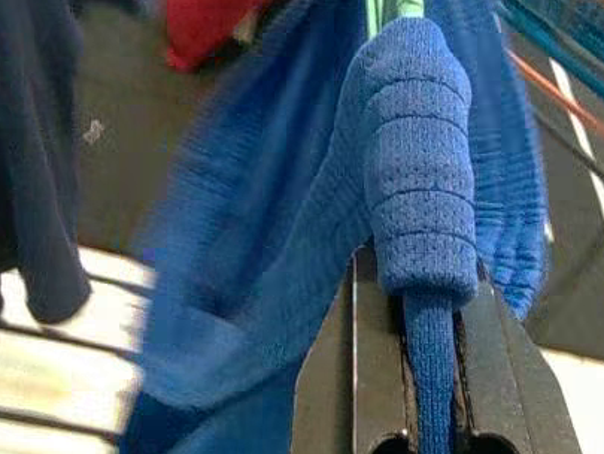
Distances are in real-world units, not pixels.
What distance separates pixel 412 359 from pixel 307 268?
0.171ft

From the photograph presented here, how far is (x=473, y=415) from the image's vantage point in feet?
0.226

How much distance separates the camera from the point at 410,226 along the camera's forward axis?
0.079 m

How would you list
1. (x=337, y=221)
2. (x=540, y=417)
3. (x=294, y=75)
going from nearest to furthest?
(x=540, y=417), (x=337, y=221), (x=294, y=75)

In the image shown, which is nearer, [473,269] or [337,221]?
[473,269]

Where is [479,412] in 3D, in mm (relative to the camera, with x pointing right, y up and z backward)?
(20, -21, -69)

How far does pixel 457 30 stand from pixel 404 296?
9.1 cm

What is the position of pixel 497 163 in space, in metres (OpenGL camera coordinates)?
(0.046, 0.015, -0.137)

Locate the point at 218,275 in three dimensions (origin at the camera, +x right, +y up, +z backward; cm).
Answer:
(-2.5, -1.4, -18.5)

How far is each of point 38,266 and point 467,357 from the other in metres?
0.620

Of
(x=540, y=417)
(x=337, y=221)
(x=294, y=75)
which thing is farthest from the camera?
(x=294, y=75)

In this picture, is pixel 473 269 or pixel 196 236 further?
pixel 196 236

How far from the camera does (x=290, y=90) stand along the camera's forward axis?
0.567ft

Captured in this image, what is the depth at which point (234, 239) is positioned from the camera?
18.4cm

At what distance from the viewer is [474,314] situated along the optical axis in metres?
0.079

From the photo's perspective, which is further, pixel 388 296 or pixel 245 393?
pixel 245 393

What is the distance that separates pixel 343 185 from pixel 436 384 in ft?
0.169

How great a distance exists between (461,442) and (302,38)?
12.6cm

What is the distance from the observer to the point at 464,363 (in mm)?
74

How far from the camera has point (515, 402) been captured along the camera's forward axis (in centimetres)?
7.0

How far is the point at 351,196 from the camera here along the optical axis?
0.374 ft

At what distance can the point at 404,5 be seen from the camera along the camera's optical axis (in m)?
0.119
